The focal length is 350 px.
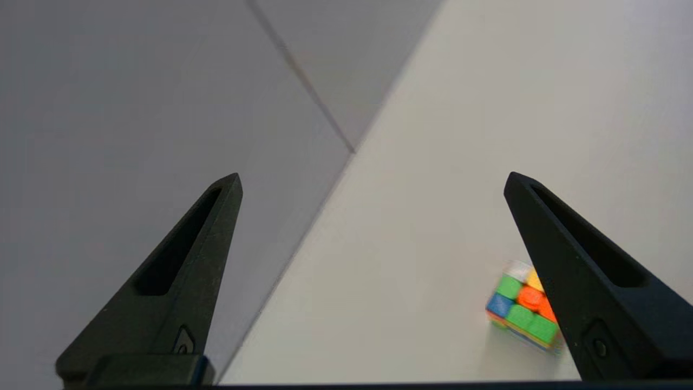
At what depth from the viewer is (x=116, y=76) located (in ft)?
0.907

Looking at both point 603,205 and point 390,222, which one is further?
point 390,222

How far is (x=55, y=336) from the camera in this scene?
0.962 ft

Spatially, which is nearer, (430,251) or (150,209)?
(150,209)

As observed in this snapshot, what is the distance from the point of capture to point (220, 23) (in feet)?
1.080

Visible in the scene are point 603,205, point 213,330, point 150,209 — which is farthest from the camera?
point 213,330

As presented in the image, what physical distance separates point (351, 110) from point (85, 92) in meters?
0.336

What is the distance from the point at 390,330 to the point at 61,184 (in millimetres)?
338

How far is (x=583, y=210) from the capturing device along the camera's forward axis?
37.1 centimetres

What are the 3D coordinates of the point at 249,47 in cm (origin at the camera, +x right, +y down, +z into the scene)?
(-10.7, -15.8, 36.2)

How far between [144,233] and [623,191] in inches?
19.14

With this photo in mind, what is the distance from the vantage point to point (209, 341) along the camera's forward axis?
0.424 metres

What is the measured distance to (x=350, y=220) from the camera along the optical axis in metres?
0.498

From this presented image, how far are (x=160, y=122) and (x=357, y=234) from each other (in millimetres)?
272

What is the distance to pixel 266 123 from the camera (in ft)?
1.335

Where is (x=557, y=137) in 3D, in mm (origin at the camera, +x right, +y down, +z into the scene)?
(253, -76, 426)

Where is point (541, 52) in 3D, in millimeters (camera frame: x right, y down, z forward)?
(276, -215, 504)

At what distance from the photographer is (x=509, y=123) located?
0.466 meters

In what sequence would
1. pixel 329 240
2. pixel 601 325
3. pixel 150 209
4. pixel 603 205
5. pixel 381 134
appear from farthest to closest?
1. pixel 381 134
2. pixel 329 240
3. pixel 603 205
4. pixel 150 209
5. pixel 601 325

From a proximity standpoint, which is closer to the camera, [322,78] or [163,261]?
[163,261]

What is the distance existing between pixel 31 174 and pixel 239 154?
17.8 cm

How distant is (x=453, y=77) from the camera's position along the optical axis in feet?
1.812

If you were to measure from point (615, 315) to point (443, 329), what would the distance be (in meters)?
0.326
